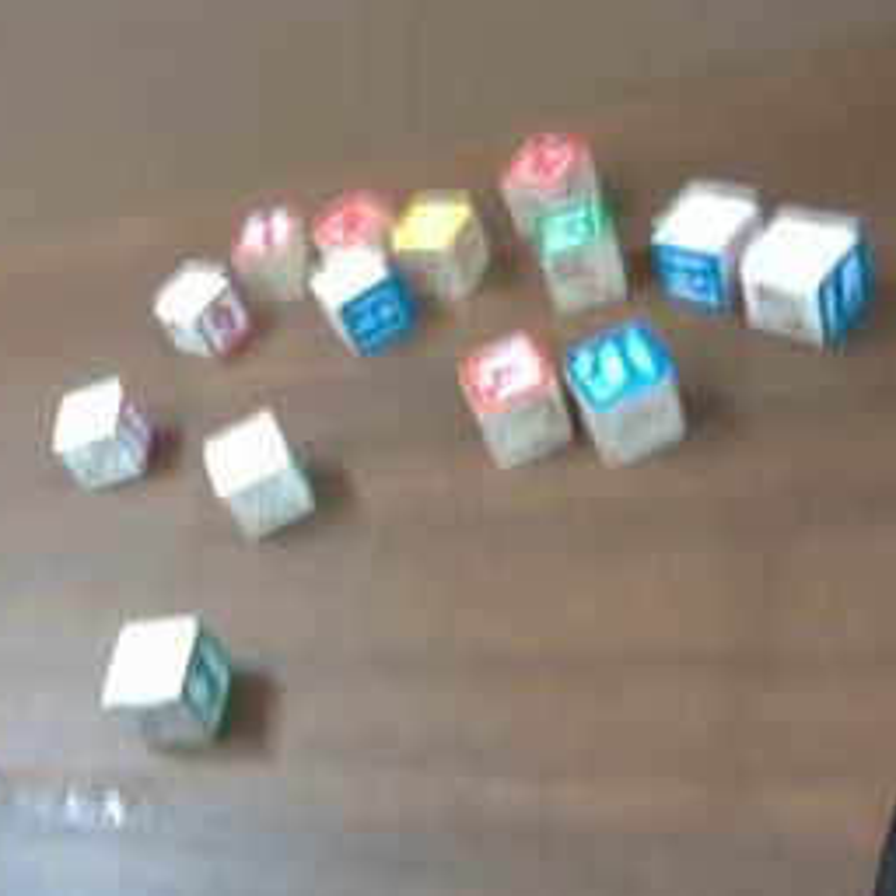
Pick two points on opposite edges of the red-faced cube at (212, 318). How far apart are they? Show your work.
Real size ≈ 4.4 cm
Edges: (173, 279), (237, 344)
Apparent size = √((237 − 173)² + (344 − 279)²) = 91 px
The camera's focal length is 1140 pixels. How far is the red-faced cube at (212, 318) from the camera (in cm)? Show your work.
Distance from the camera = focal length × real size / apparent size = 1140 × 4.4 / 91 = 55.1 cm
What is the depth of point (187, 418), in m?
0.53
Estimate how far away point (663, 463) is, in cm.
39.8
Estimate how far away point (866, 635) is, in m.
0.32
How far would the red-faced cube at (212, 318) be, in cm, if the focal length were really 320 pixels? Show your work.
Distance from the camera = focal length × real size / apparent size = 320 × 4.4 / 91 = 15.5 cm
